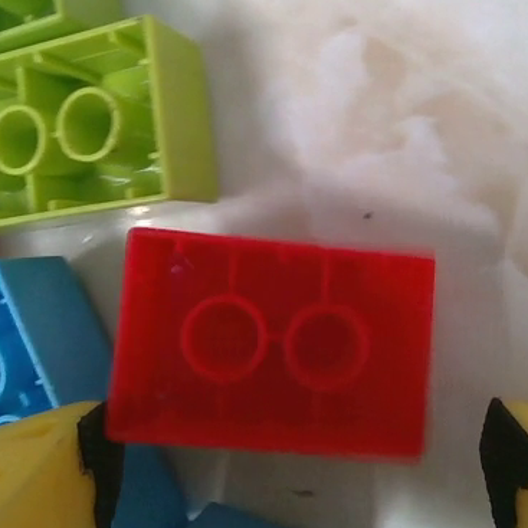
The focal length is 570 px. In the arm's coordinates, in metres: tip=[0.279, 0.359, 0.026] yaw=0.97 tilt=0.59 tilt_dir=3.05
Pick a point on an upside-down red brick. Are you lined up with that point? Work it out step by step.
Upside-down red brick: at (276, 343)
Going straight down, the gripper lands at: (301, 429)
Gap right in the image ≈ -0.002 m
Gap up in the image ≈ 0.016 m
Image right, in the arm's axes = (cos(yaw), sin(yaw)) = (cos(0.97), sin(0.97)) = (0.565, 0.825)
Image up, in the arm's axes = (-sin(yaw), cos(yaw)) = (-0.825, 0.565)
Move = gap right × image right + gap up × image up = -0.002 × (0.565, 0.825) + 0.016 × (-0.825, 0.565) = (-0.014, 0.007) m
New position = tip + move = (0.279, 0.359) + (-0.014, 0.007) = (0.265, 0.366) m
Length of the move = √((-0.014)² + 0.007²) = 0.016 m
Lined up (within 0.02 m)? 0.016 < 0.02, so yes
